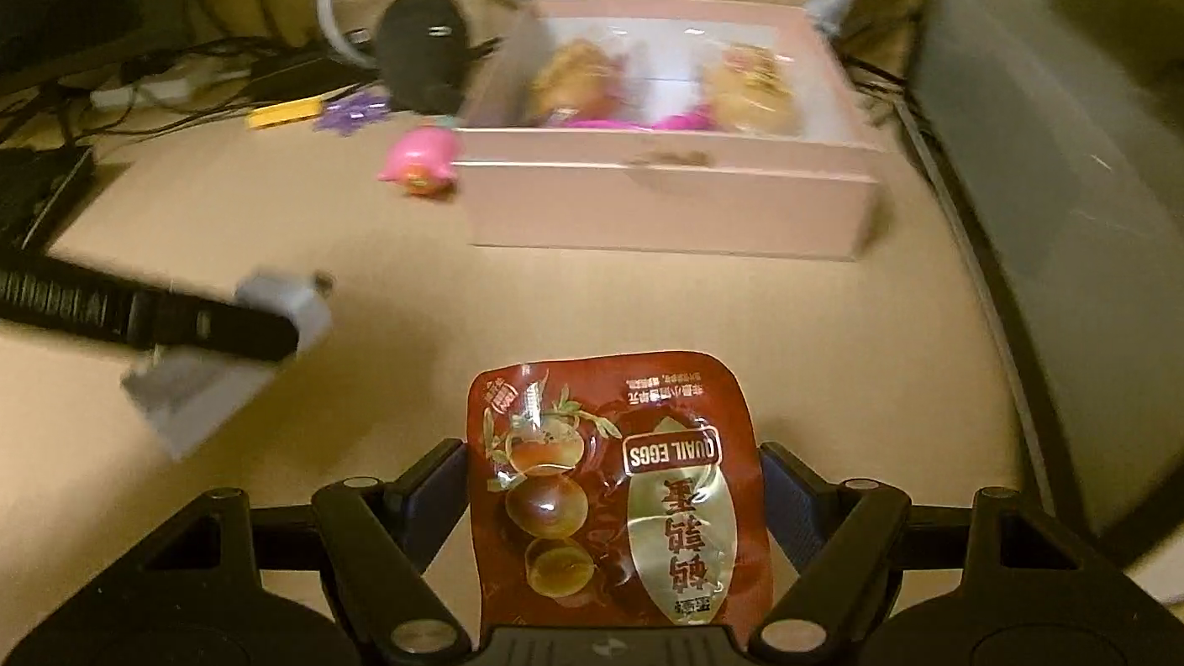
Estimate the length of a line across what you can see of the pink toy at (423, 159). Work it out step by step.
Real size ~ 4.2 cm
Endpoints: (409, 193), (439, 125)
Size in the image = sqrt((439 - 409)**2 + (193 - 125)**2) = 74 px
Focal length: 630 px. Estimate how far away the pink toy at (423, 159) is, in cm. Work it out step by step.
Depth = focal length * real size / size in the image = 630 * 4.2 / 74 = 35.8 cm
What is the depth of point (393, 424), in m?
0.24
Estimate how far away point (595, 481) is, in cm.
12.5
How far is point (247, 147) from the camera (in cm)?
41.9
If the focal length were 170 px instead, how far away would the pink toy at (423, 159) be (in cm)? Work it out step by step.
Depth = focal length * real size / size in the image = 170 * 4.2 / 74 = 9.6 cm
